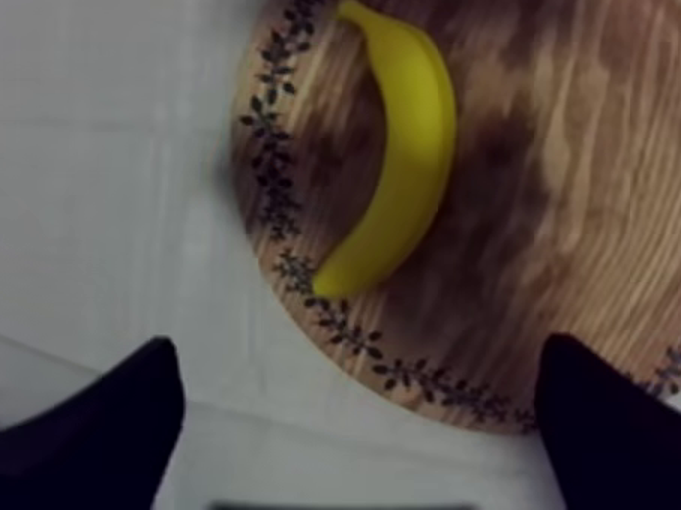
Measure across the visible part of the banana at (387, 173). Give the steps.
Real size ≈ 12.6 cm
Edges: (377, 282), (401, 21)
Size in pixels = sqrt((401 - 377)^2 + (282 - 21)^2) = 262 px
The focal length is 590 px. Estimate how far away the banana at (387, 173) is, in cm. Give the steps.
Distance from the camera = focal length * real size / size in pixels = 590 * 12.6 / 262 = 28.4 cm
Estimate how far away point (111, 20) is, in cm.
31.0
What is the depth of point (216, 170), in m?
0.315
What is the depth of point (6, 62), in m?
0.330
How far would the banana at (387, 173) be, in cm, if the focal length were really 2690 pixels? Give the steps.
Distance from the camera = focal length * real size / size in pixels = 2690 * 12.6 / 262 = 129.4 cm
